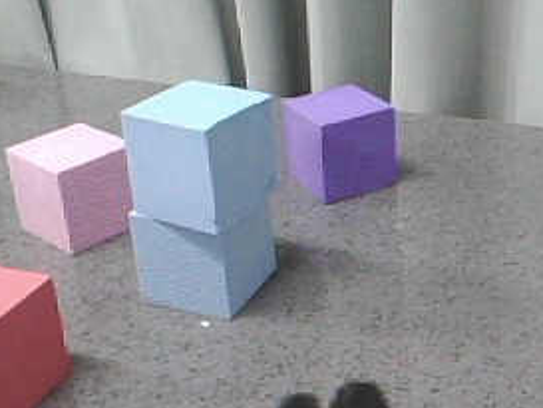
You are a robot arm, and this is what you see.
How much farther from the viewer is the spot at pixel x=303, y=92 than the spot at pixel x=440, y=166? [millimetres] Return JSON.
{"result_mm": 200}

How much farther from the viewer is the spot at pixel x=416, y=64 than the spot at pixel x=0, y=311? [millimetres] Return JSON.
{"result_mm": 342}

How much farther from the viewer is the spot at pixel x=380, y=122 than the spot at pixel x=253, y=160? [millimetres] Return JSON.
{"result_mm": 134}

